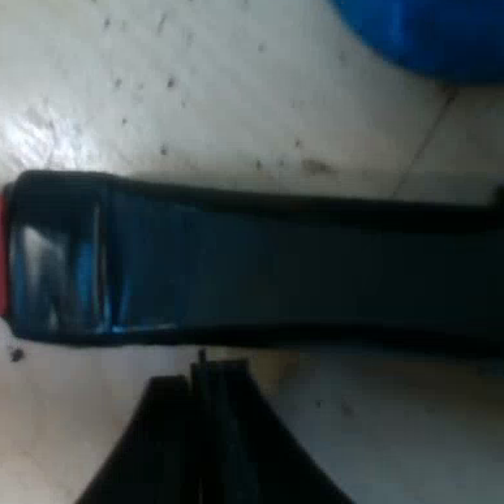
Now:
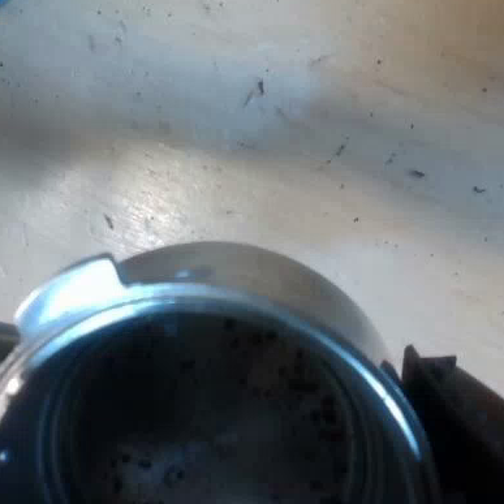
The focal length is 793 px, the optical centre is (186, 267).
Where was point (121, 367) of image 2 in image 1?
out of view
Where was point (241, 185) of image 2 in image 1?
out of view
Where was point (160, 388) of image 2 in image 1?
out of view
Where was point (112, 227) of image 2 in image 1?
out of view
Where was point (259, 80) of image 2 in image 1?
out of view
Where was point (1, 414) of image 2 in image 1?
out of view
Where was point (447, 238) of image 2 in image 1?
out of view
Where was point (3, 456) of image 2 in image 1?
out of view
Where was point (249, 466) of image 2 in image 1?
out of view
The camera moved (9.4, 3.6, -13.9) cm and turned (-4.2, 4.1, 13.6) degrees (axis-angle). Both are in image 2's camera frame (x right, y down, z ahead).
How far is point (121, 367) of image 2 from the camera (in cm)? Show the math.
In image 1: out of view, so can't triangulate
Depth ≈ 11.7 cm
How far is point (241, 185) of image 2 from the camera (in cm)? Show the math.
In image 1: out of view, so can't triangulate
Depth ≈ 24.6 cm
